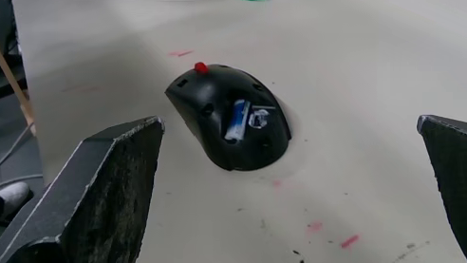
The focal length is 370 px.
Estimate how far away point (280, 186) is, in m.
0.228
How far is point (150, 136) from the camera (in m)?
0.094
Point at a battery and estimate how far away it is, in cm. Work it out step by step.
Position in the image: (237, 120)
Edges: (232, 142), (244, 100)
Size in pixels = sqrt((244 - 232)^2 + (142 - 100)^2) = 44 px
Physical size: about 2.9 cm
Distance = focal length * physical size / size in pixels = 370 * 2.9 / 44 = 24.4 cm
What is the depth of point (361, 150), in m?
0.247
